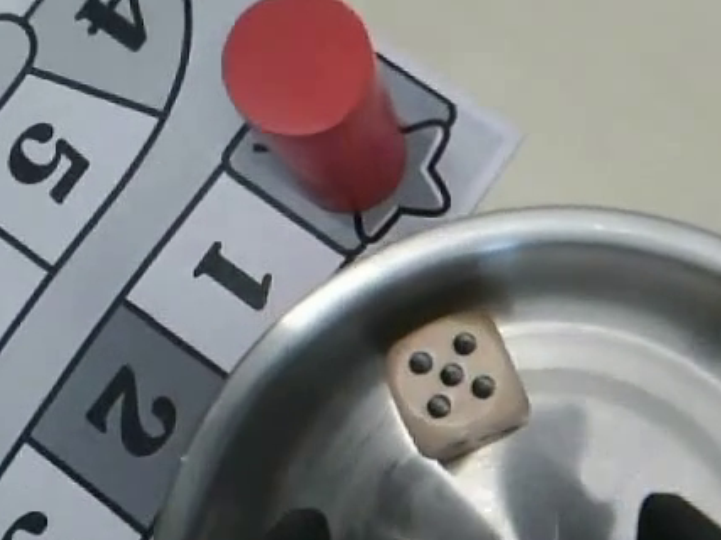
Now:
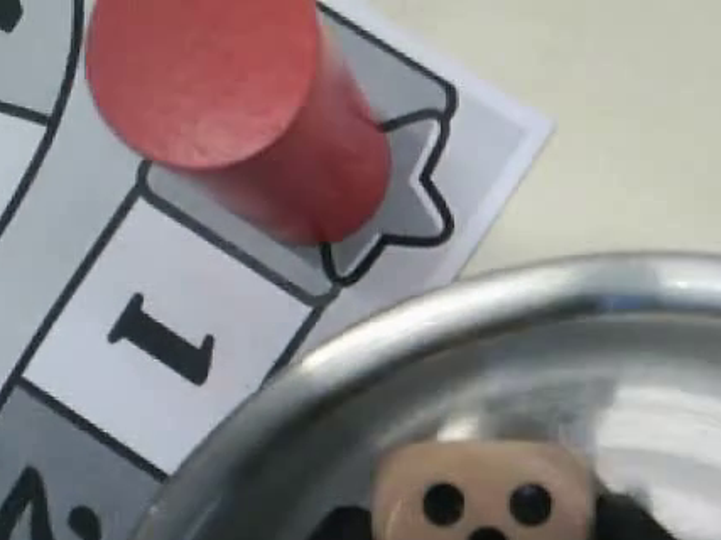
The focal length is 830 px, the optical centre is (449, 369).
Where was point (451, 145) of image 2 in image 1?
[450, 146]
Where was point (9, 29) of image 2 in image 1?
[135, 50]
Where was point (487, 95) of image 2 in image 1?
[478, 112]
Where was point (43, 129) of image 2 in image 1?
[155, 120]
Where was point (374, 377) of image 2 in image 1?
[392, 282]
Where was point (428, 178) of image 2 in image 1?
[433, 167]
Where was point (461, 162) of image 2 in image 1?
[457, 158]
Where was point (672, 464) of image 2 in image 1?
[600, 381]
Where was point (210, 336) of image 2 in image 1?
[268, 275]
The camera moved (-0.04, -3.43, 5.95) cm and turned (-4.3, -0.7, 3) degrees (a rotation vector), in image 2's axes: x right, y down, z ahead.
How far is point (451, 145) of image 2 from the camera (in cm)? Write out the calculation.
Same point in image 1: (450, 146)
Lens distortion: small
With the camera's turn undone = (450, 146) rotated by (4.3, 0.7, -3) degrees = (447, 78)
Parallax in y = 78 - 145 = -67 px
Pixels from centre = 78 - 369 = -291 px
Depth = (focal length * move down - pixels from centre * move ahead) / parallax = (830 * (-3.43) - (-291) * 5.95) / (-67) = (-2846.9 - (-1731.45)) / (-67) = -1115.45 / (-67) = 16.6 cm
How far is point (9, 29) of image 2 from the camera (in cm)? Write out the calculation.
Same point in image 1: (135, 50)
Lens distortion: small
With the camera's turn undone = (135, 50) rotated by (4.3, 0.7, -3) degrees = (118, -5)
Parallax in x = 118 - 9 = 109 px
Pixels from centre = 118 - 449 = -331 px
Depth = (focal length * move right - pixels from centre * move ahead) / parallax = (830 * (-0.04) - (-331) * 5.95) / 109 = (-33.2 - (-1969.45)) / 109 = 1936.25 / 109 = 17.8 cm
